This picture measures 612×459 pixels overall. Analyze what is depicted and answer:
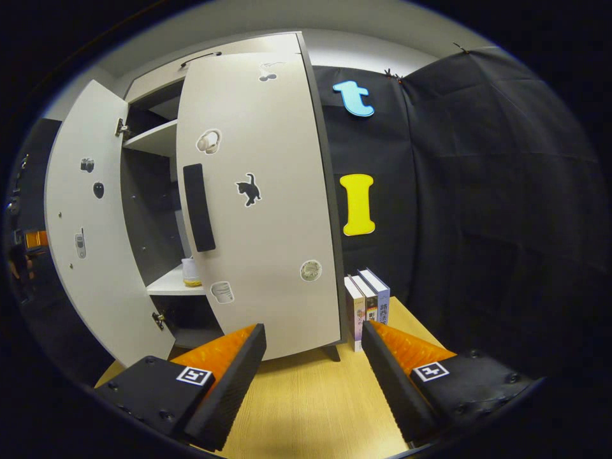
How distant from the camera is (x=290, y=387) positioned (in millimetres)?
381

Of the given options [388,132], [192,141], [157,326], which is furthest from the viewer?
[388,132]

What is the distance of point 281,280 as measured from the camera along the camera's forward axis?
37.5cm

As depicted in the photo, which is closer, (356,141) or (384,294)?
(384,294)

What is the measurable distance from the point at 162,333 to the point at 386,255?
3.243ft

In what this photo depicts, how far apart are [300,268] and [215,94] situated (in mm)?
432

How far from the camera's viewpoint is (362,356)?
47.1 cm

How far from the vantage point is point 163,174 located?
55.3cm

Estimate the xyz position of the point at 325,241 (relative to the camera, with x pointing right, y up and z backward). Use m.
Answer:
(0.037, -0.025, -0.380)

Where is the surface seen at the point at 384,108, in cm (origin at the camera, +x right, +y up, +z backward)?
(40.2, 72.0, -82.4)

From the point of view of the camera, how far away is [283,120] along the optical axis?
12.74 inches

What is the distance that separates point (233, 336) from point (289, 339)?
34.9cm

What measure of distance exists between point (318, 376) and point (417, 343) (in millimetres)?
502

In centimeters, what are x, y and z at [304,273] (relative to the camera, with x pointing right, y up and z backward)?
(-0.3, -9.5, -38.3)

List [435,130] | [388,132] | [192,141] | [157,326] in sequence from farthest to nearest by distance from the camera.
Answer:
[388,132] > [435,130] > [157,326] > [192,141]

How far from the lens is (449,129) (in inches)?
24.62

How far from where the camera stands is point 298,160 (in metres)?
0.343

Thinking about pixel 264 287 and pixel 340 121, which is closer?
pixel 264 287

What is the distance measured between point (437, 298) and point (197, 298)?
1110 mm

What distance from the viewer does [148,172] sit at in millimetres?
464

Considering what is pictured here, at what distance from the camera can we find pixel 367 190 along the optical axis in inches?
34.25

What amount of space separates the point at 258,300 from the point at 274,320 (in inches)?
2.57

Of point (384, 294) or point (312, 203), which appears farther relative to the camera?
point (384, 294)
